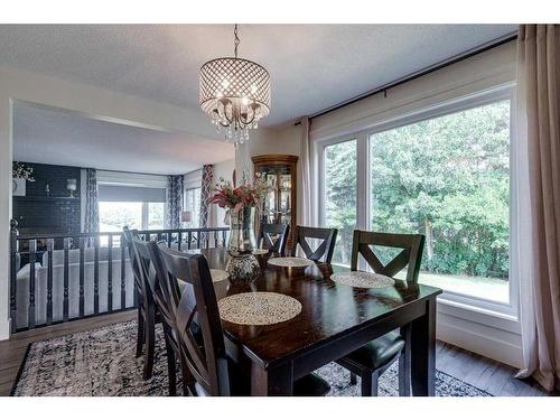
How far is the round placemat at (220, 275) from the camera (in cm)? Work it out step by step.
Opposite edges: (210, 275), (228, 275)
Actual span ≈ 10.0 cm
Span in the image = 228 - 210 = 18 px
Focal length ≈ 270 px
Distance = focal length · actual span / span in the image = 270 · 10.0 / 18 = 150.0 cm
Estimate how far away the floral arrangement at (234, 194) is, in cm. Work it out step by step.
Opposite edges: (209, 197), (266, 192)
Actual span ≈ 31.1 cm
Span in the image = √((266 - 209)² + (197 - 192)²) = 57 px
Distance = focal length · actual span / span in the image = 270 · 31.1 / 57 = 147.3 cm
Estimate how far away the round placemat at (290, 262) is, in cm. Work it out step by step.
Opposite edges: (267, 262), (312, 262)
Actual span ≈ 32.0 cm
Span in the image = 312 - 267 = 45 px
Distance = focal length · actual span / span in the image = 270 · 32.0 / 45 = 192.0 cm
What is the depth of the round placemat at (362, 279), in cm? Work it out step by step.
Opposite edges: (330, 276), (394, 283)
Actual span ≈ 34.5 cm
Span in the image = √((394 - 330)² + (283 - 276)²) = 64 px
Distance = focal length · actual span / span in the image = 270 · 34.5 / 64 = 145.5 cm
